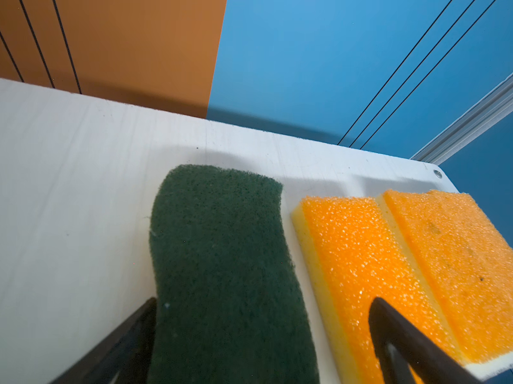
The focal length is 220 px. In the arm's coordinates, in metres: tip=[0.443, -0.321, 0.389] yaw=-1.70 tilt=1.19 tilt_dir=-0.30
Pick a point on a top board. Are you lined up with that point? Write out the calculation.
Top board: at (65, 199)
Spot straight below the gripper: (246, 323)
Gap right in the image ≈ -0.101 m
Gap up in the image ≈ 0.047 m
Image right, in the arm's axes = (cos(yaw), sin(yaw)) = (cos(-1.70), sin(-1.70)) = (-0.129, -0.992)
Image up, in the arm's axes = (-sin(yaw), cos(yaw)) = (0.992, -0.129)
Move = gap right × image right + gap up × image up = -0.101 × (-0.129, -0.992) + 0.047 × (0.992, -0.129) = (0.060, 0.094) m
Goal = tip + move = (0.443, -0.321) + (0.060, 0.094) = (0.503, -0.227) m
Length of the move = √(0.060² + 0.094²) = 0.112 m
Lined up (within 0.02 m)? 0.112 ≥ 0.02, so no
